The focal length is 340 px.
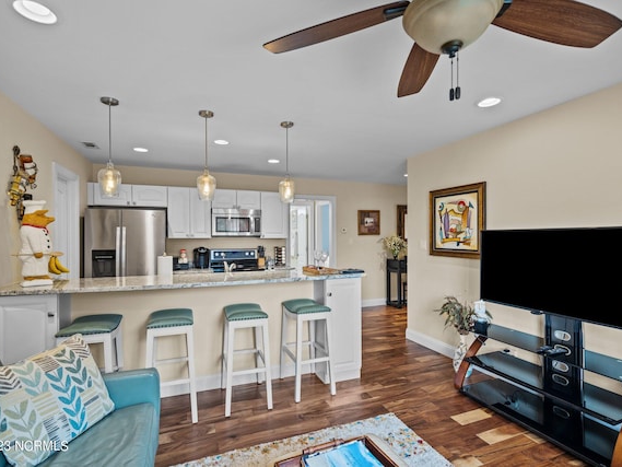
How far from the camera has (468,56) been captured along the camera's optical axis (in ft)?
6.31

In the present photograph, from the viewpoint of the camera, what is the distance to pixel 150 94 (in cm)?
246

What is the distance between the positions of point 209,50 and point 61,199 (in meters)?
3.19

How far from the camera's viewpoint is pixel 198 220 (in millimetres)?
4968

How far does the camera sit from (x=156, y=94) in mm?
2465

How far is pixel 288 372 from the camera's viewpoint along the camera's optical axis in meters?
3.26

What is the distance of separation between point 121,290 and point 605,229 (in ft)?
10.6

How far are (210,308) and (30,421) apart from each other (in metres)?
1.65

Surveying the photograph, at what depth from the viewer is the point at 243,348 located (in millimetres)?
3111

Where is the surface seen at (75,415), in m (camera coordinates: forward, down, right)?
(1.54, 0.81, -1.05)

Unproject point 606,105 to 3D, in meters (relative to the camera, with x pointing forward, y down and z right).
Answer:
(2.34, -0.91, 2.10)

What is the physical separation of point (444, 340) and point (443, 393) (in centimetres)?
97

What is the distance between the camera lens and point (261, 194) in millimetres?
5290

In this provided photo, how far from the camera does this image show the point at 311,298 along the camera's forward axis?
3.33 m

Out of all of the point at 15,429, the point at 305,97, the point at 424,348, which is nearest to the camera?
the point at 15,429

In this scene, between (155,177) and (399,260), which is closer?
(155,177)

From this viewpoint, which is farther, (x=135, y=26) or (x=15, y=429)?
(x=135, y=26)

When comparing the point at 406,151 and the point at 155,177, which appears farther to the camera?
the point at 155,177

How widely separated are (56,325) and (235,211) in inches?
116

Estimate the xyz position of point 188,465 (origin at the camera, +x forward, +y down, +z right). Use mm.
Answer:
(2024, 1379, -725)

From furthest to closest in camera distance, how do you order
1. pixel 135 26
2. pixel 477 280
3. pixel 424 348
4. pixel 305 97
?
pixel 424 348 → pixel 477 280 → pixel 305 97 → pixel 135 26

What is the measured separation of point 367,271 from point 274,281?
12.8ft

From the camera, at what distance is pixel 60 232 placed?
383cm
